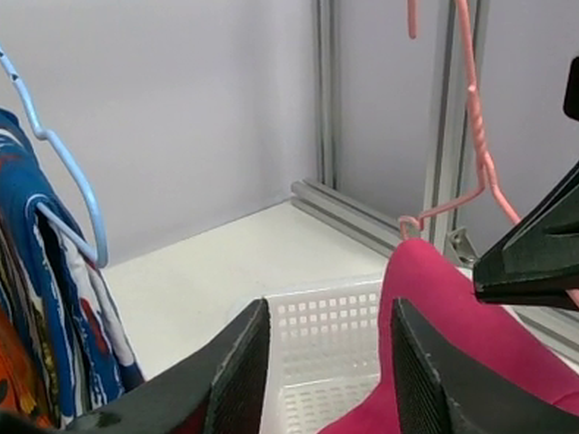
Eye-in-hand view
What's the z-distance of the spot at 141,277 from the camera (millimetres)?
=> 787 mm.
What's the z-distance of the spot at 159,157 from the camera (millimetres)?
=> 828 mm.
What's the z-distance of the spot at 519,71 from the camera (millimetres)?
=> 684 mm.
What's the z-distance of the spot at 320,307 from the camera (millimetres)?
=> 589 mm.
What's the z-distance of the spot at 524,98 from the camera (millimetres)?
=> 690 mm.
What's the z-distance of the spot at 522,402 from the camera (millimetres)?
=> 79 mm.
